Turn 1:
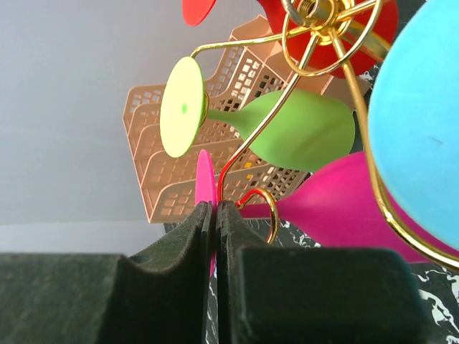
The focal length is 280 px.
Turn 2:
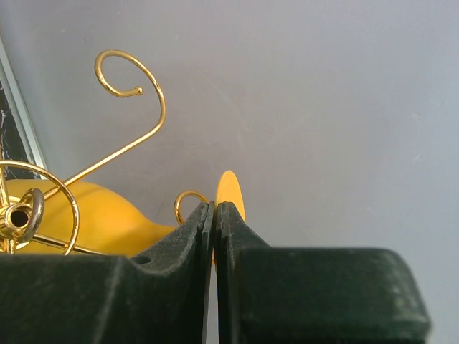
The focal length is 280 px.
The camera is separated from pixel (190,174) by 0.331 m.
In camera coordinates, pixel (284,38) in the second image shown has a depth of 0.250 m.
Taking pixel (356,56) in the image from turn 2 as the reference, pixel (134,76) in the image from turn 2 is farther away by 0.116 m.
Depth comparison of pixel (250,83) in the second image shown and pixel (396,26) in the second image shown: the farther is pixel (250,83) in the second image shown.
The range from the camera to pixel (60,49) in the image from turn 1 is 0.581 m.
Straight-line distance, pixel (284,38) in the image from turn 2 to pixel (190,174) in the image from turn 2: 0.173 m.
